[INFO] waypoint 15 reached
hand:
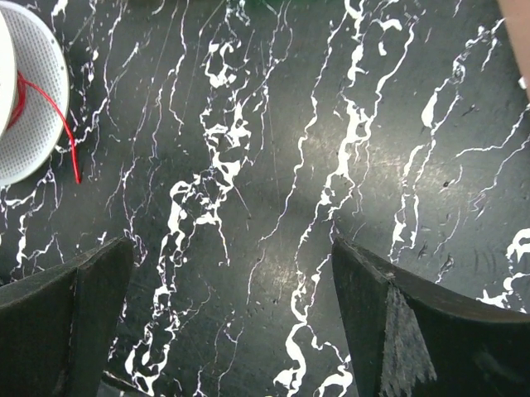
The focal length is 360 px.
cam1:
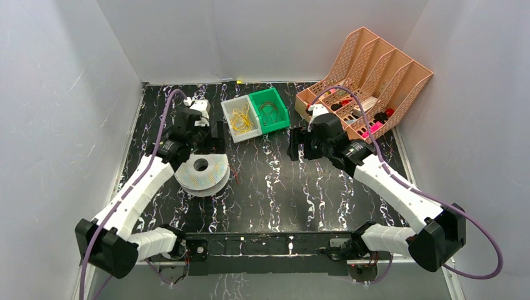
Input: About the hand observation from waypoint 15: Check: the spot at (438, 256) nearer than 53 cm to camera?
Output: Yes
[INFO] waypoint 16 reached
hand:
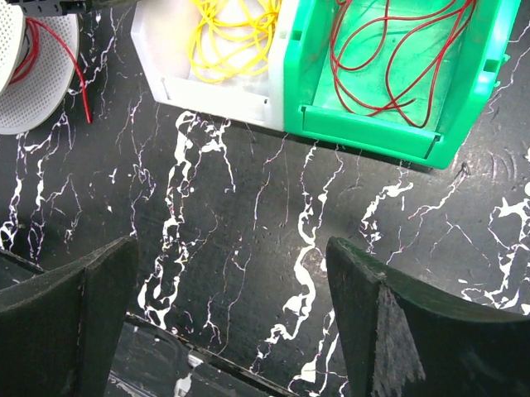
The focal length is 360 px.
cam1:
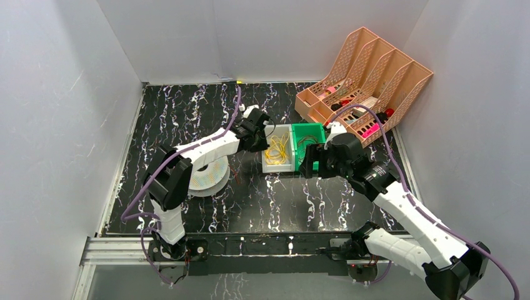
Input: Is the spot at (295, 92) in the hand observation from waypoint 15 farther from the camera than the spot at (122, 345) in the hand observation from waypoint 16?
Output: No
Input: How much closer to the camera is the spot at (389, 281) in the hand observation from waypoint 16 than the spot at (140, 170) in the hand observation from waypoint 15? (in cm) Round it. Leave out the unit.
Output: 25
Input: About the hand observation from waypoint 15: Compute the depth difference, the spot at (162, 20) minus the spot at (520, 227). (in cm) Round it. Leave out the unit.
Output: 5
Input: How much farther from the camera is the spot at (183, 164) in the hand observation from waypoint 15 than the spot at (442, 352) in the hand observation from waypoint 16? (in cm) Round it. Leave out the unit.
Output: 27
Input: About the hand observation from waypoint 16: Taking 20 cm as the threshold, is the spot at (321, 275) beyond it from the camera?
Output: Yes
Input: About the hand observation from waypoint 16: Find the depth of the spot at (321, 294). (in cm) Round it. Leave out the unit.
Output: 31
